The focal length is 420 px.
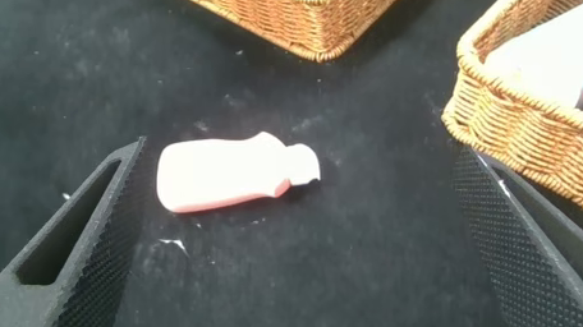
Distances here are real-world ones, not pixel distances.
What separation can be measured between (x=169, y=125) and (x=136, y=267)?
12.8cm

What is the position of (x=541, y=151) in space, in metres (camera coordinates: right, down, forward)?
(0.153, -0.007, 0.261)

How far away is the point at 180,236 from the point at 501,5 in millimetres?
268

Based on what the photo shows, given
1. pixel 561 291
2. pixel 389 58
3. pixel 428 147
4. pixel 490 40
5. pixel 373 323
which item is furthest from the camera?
pixel 389 58

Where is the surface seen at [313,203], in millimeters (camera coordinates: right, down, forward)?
(15, 29, 297)

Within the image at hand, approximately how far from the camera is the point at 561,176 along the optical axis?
264mm

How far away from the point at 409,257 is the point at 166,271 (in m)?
0.166

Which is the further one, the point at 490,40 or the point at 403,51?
the point at 403,51

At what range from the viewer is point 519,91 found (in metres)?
0.239

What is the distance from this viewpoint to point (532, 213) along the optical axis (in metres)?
0.096

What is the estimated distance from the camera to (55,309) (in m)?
0.069

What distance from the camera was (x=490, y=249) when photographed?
0.106 m

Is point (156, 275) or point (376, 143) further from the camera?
point (376, 143)

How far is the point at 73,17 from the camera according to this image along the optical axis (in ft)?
1.566

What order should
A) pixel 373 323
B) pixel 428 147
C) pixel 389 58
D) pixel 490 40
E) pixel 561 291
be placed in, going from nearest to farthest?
pixel 561 291
pixel 373 323
pixel 490 40
pixel 428 147
pixel 389 58

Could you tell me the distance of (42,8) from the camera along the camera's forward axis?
0.499 m

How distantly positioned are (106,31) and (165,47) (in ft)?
0.288

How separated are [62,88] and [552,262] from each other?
1.466 feet

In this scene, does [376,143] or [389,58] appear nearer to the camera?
[376,143]

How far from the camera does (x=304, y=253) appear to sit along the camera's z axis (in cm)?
27.9

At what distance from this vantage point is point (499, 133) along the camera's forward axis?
277 mm

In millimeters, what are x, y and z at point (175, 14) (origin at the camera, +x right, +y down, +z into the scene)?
(-125, -160, 445)

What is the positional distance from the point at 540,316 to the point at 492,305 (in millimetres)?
179
